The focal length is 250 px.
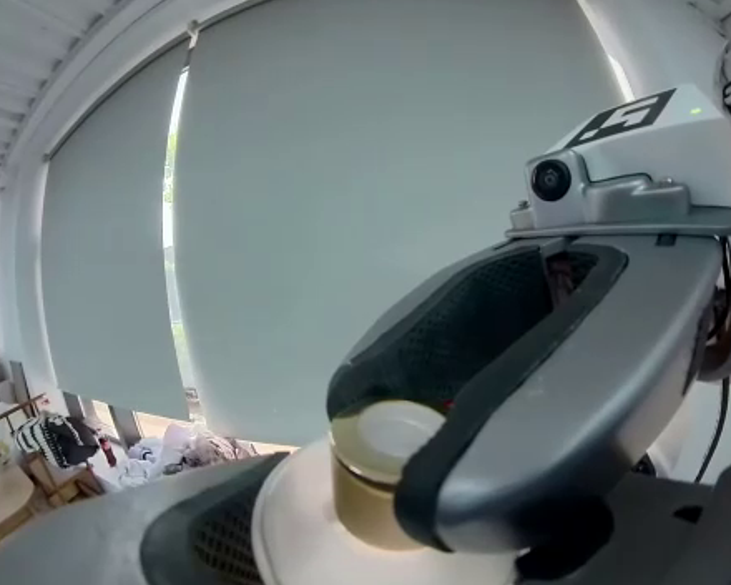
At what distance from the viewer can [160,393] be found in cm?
88.3

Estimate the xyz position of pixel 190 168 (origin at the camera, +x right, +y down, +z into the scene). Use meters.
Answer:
(-0.669, -0.492, 0.835)

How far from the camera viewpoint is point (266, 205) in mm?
783

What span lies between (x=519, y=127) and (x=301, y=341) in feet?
3.175

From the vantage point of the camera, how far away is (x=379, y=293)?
0.731 metres

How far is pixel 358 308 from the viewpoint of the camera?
2.436 feet

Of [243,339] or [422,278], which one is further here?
[243,339]

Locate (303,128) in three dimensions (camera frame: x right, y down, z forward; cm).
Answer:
(-20.5, -53.8, 75.8)

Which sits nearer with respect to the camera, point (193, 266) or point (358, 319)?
point (358, 319)

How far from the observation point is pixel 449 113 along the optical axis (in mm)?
683

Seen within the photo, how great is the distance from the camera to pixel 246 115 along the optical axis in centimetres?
79.1

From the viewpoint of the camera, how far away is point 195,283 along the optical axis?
2.756ft

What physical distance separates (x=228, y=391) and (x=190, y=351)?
223mm

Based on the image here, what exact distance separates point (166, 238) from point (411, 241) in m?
0.919

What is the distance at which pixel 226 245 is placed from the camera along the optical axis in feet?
2.663

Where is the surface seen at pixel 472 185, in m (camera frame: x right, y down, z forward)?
(0.305, -0.320, 0.679)

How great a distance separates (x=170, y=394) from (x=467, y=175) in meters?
1.379

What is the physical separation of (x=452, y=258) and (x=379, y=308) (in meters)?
0.255

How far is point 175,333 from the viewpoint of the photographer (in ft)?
2.814

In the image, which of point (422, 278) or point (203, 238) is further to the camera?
point (203, 238)

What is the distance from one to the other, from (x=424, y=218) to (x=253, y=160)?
60.1 centimetres
